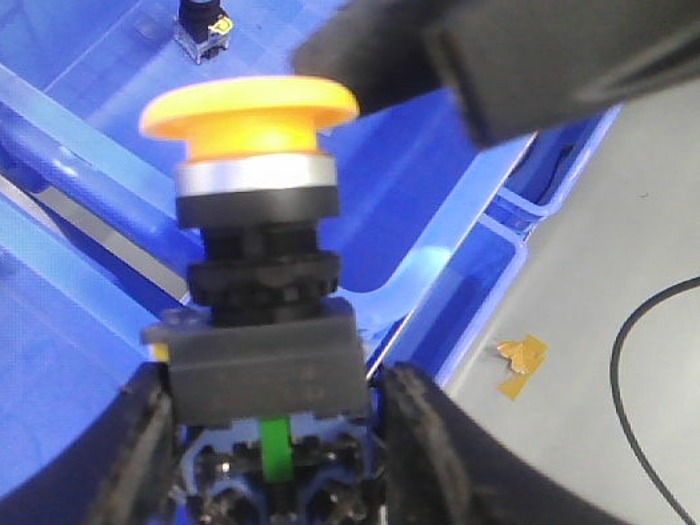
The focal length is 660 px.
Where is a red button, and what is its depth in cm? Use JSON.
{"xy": [199, 1], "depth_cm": 49.9}
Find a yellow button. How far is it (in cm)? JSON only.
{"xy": [254, 221], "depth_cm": 11.2}
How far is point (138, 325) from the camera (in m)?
0.283
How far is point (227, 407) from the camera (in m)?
0.114
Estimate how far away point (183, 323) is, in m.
0.122
